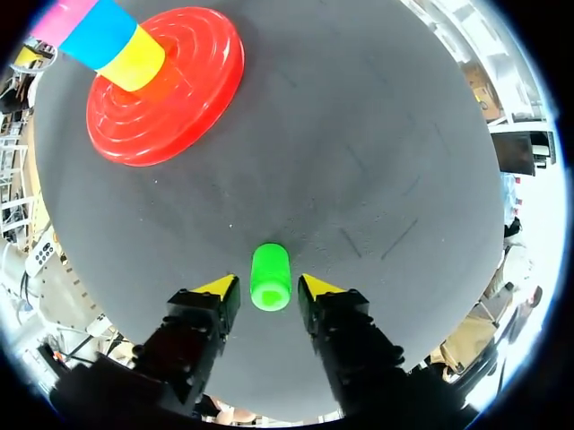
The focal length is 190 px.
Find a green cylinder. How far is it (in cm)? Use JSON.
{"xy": [270, 266], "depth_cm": 11.4}
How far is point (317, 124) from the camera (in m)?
0.133
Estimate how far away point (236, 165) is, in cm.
13.8
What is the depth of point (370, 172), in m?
0.139
